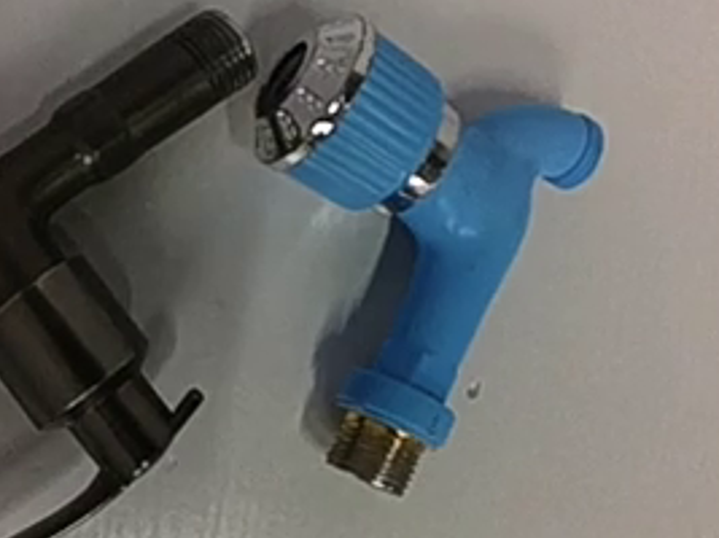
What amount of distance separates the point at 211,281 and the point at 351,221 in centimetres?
3.8

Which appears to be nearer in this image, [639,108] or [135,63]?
[135,63]

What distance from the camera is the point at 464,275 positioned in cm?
21.1

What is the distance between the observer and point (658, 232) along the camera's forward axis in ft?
0.850

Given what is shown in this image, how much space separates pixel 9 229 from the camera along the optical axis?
0.566ft

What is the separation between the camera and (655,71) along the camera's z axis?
26.2 centimetres

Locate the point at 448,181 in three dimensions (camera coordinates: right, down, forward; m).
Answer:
(0.020, -0.019, 0.202)

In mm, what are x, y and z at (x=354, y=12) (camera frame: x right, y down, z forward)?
(-1, -65, 226)

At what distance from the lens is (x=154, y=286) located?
204 millimetres

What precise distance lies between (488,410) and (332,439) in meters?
0.044

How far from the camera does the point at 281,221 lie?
0.708 feet

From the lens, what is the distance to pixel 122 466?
0.578ft

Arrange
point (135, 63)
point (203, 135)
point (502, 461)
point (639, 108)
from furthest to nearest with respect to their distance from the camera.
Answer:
point (639, 108) > point (502, 461) > point (203, 135) > point (135, 63)

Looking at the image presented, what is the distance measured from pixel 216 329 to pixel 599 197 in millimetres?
114

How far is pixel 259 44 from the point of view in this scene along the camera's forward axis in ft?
0.708

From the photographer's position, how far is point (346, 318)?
0.725 feet

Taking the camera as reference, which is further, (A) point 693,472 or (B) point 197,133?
(A) point 693,472

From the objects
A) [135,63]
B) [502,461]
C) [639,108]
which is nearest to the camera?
[135,63]

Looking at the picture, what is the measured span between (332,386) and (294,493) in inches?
1.08

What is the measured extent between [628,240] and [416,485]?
93 millimetres

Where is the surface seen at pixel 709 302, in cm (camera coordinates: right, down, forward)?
(10.7, 1.0, 26.6)

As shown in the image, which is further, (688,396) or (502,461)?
(688,396)

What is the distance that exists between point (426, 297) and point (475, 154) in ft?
0.113
